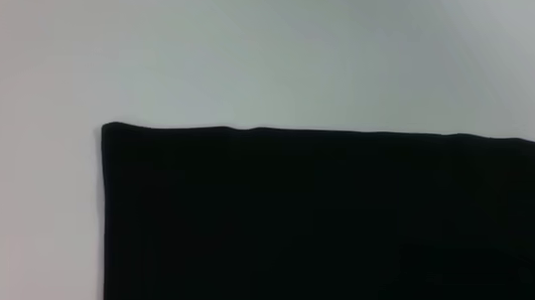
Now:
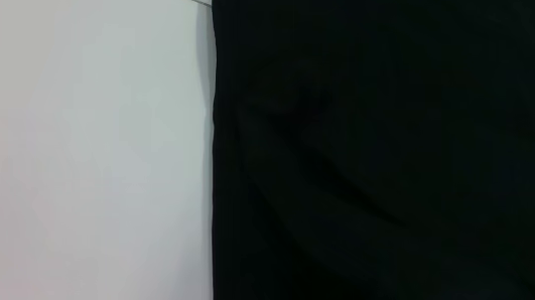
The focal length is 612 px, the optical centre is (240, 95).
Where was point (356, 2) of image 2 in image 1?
[273, 280]
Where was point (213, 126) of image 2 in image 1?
out of view
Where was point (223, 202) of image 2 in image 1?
out of view
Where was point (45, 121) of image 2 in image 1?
out of view
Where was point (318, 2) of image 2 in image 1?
[228, 298]
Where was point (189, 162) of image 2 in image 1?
out of view
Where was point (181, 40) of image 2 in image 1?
out of view
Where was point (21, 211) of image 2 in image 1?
out of view
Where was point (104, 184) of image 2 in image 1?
out of view
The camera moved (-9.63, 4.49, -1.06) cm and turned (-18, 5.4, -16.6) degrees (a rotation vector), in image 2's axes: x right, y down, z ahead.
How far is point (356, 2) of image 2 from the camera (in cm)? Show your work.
Match in image 1: (273, 280)
Lens distortion: small
Without the rotation = (273, 280) rotated by (18, -5.4, 16.6) degrees = (191, 78)
Disparity in x = 191 − 356 = -165 px
Pixels from centre = 191 − 240 = -49 px
Depth = (focal length × move right − pixels from centre × move ahead) / disparity = (612 × (-9.63) − (-49) × (-1.06)) / (-165) = (-5893.56 − 51.94) / (-165) = -5945.5 / (-165) = 36.0 cm
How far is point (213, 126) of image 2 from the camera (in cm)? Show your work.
Match in image 1: out of view, so can't triangulate
Depth by eye ≈ 27.5 cm
